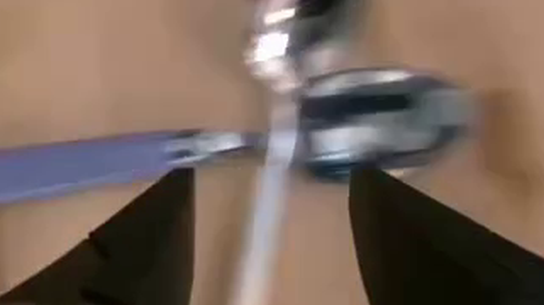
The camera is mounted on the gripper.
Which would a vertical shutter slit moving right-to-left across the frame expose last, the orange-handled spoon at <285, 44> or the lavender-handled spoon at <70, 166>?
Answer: The lavender-handled spoon
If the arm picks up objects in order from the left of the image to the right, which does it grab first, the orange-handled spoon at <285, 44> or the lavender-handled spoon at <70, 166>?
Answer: The lavender-handled spoon
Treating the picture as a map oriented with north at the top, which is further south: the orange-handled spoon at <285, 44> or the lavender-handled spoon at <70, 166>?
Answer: The lavender-handled spoon
